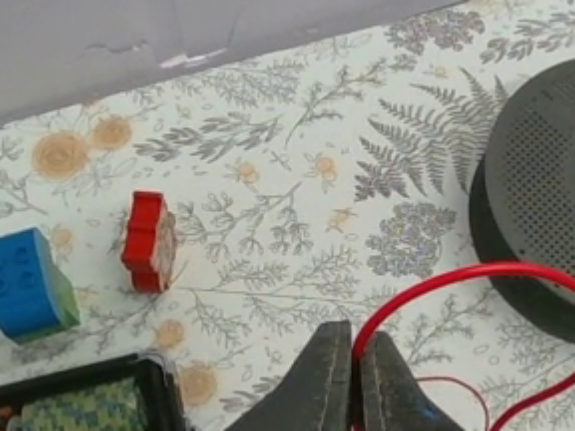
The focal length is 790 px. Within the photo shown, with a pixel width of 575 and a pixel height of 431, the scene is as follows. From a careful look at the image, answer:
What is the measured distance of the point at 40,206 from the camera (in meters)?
0.579

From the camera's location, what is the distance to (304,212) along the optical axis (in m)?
0.571

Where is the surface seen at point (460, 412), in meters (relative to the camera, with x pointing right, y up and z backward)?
(0.115, -0.130, -0.506)

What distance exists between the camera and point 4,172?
1.942 ft

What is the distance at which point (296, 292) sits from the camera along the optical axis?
54.6cm

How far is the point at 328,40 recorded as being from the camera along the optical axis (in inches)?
24.92

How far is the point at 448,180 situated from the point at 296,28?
17.4cm

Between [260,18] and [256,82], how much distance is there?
0.048 meters

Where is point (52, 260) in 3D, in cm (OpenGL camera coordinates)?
(-14.9, -2.9, -51.7)

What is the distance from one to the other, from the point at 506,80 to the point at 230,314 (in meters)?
0.284

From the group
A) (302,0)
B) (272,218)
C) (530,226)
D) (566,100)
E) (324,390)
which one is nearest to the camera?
(324,390)

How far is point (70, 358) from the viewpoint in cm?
53.2

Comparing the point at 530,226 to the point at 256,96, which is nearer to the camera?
the point at 530,226

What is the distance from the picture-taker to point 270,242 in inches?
22.12

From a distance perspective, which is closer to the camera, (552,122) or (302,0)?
(552,122)

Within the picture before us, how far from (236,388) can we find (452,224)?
0.192m

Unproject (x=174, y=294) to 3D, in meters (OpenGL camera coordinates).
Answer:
(-0.076, -0.055, -0.548)

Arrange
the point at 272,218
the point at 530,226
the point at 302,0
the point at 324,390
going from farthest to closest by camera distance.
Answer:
1. the point at 302,0
2. the point at 272,218
3. the point at 530,226
4. the point at 324,390

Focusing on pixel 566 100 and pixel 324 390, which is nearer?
pixel 324 390

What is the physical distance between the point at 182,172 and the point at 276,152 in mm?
70

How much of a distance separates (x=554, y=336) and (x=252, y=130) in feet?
0.876

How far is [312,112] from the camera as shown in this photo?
606mm

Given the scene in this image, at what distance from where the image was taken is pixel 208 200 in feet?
1.894
